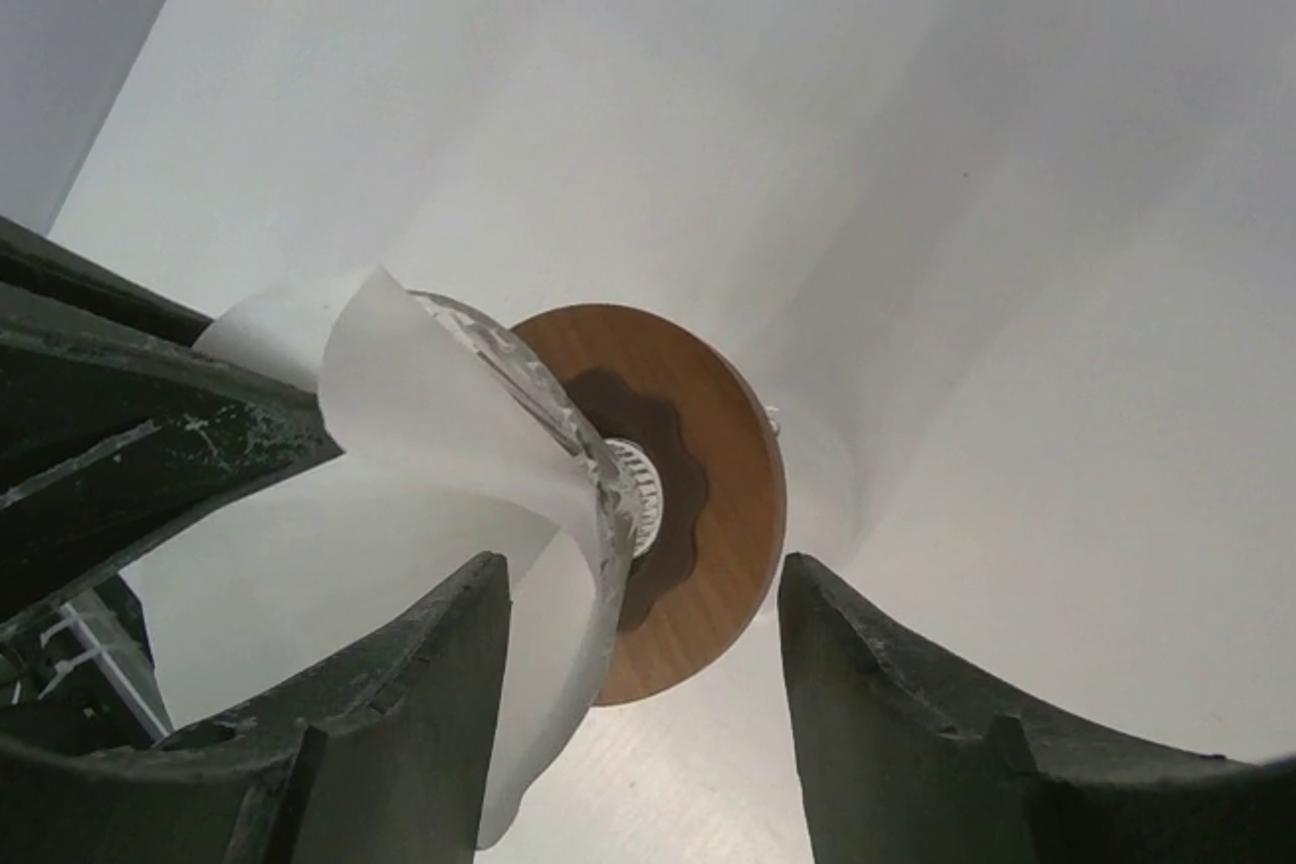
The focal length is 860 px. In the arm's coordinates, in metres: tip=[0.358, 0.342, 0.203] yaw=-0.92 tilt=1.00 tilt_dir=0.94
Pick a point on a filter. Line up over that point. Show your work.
Filter: pixel (401, 397)
Going straight down, the gripper lands at: (644, 572)
Offset right in the picture ≈ -0.028 m
Offset up in the picture ≈ 0.029 m
Picture right, in the arm's axes = (cos(yaw), sin(yaw)) = (cos(-0.92), sin(-0.92)) = (0.606, -0.796)
Picture up, in the arm's axes = (-sin(yaw), cos(yaw)) = (0.796, 0.606)
Move = offset right × picture right + offset up × picture up = -0.028 × (0.606, -0.796) + 0.029 × (0.796, 0.606) = (0.006, 0.040) m
New position = tip + move = (0.358, 0.342) + (0.006, 0.040) = (0.364, 0.382) m
Distance to move = √(0.006² + 0.040²) = 0.040 m
Lined up already (within 0.02 m)? 0.040 ≥ 0.02, so no
